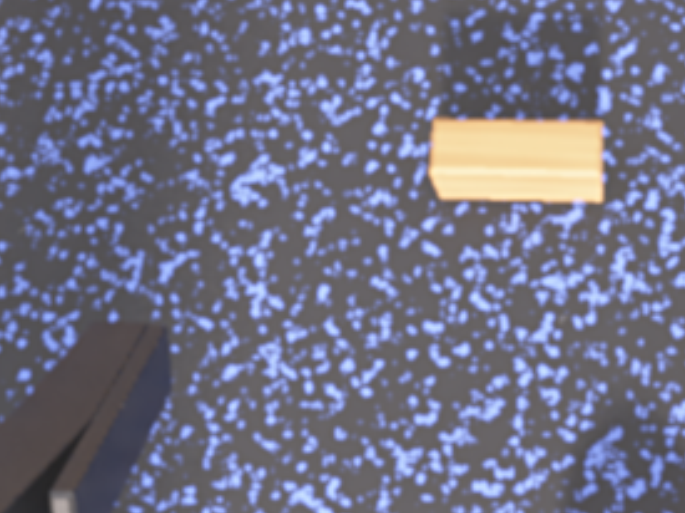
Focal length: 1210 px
Calculate the distance from the spot at pixel [571, 324] to the block at [519, 160]. Reply in plain English.
Answer: approx 5.1 cm
What's the distance to the block at [519, 160] from the camera position? Reply in plain English.
Answer: Roughly 33.7 cm.
What is the depth value of the spot at pixel [683, 252]? Reply in plain English.
Answer: Roughly 34.7 cm.
Camera distance of the spot at pixel [609, 240]? Reply in plain English.
Answer: That's 35.2 cm.
